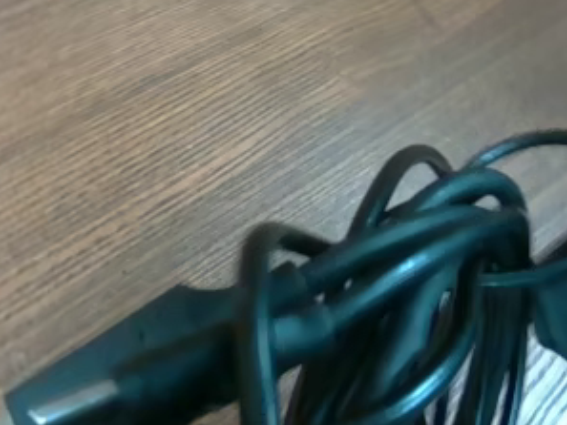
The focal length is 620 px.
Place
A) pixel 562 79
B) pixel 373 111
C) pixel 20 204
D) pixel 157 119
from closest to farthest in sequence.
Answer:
pixel 20 204, pixel 157 119, pixel 373 111, pixel 562 79

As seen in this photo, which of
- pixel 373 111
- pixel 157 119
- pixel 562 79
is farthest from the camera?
pixel 562 79

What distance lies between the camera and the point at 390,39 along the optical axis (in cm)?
31.7

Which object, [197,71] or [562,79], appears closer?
[197,71]

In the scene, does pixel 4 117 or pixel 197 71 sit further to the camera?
pixel 197 71

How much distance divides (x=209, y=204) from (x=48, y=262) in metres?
0.064

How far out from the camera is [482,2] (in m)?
0.352

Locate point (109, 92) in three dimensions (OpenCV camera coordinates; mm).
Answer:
(-71, -49, 256)

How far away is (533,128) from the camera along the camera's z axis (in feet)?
1.052

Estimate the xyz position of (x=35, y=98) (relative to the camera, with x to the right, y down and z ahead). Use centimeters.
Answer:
(-9.7, -4.5, 24.5)

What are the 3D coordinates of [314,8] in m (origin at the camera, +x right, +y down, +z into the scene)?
(0.015, -0.101, 0.310)

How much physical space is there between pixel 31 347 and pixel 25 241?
38 millimetres

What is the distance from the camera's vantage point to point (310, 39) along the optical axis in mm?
301

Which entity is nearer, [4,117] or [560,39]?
[4,117]

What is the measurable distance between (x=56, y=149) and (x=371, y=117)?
0.458 ft

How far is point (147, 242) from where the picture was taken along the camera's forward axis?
9.17 inches

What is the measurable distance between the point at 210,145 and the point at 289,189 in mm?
37

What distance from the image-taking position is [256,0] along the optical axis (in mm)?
301

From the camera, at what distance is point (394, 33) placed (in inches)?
12.57

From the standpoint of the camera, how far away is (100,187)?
0.237 metres

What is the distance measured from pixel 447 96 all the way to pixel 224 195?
0.133 m

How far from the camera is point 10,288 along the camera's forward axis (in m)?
0.212

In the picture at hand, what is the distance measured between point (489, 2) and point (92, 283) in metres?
0.270
